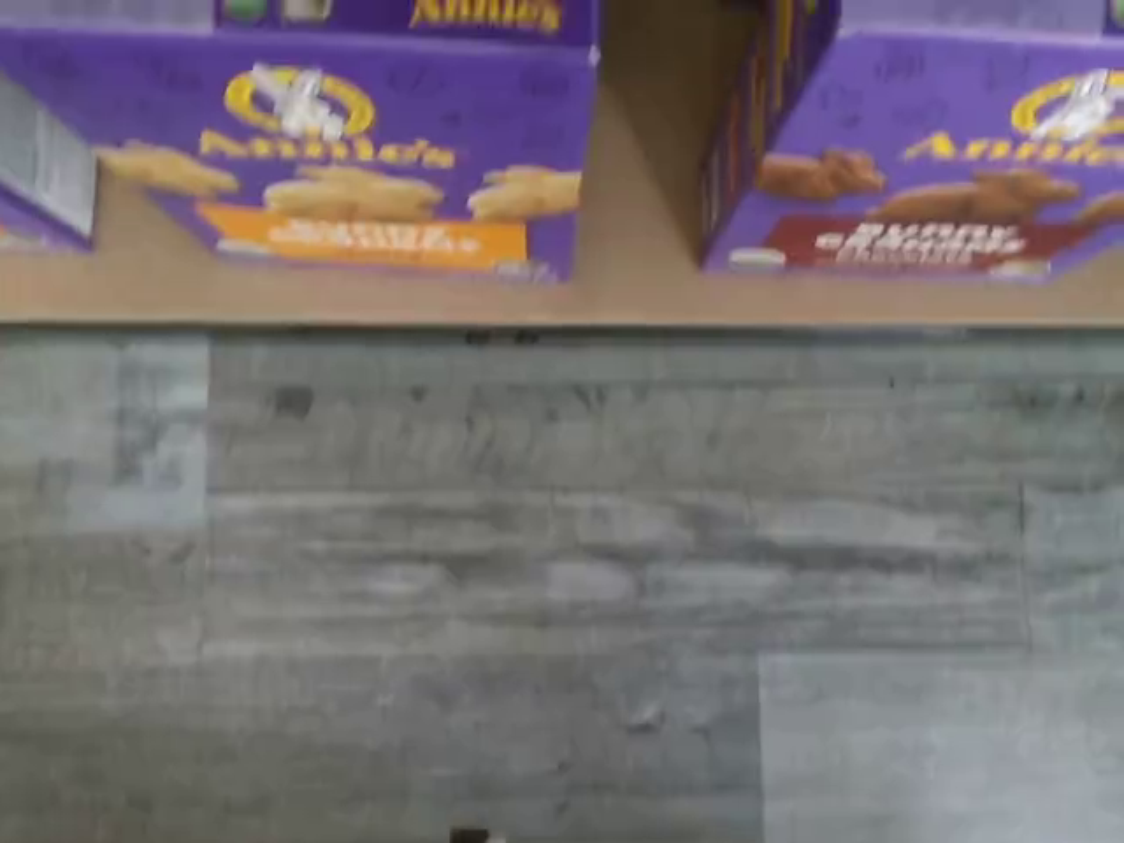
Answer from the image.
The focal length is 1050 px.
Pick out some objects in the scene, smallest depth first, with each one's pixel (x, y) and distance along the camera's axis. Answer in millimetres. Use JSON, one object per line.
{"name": "purple cracker box", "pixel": [432, 136], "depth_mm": 268}
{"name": "purple cracker box", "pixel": [915, 137], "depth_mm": 279}
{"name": "purple cracker box", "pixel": [48, 174], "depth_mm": 374}

